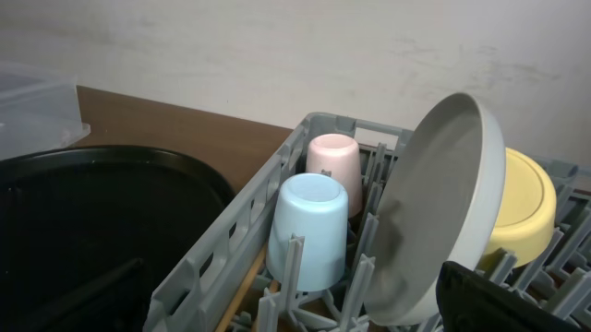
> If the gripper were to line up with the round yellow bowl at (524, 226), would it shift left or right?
right
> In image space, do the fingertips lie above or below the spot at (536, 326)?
above
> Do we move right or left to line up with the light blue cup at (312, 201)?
right
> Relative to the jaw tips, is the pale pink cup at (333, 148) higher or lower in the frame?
higher
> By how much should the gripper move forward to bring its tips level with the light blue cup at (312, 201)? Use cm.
12.8
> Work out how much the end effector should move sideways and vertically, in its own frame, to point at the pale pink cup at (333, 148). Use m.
0.043 right, 0.048 down
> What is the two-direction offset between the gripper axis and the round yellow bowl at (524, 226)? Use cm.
17.6 right, 6.6 down
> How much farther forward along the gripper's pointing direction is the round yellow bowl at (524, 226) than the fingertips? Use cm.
11.7
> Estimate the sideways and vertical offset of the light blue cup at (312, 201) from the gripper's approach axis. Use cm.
1.4 right, 5.1 down
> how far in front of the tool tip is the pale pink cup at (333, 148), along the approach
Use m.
0.233
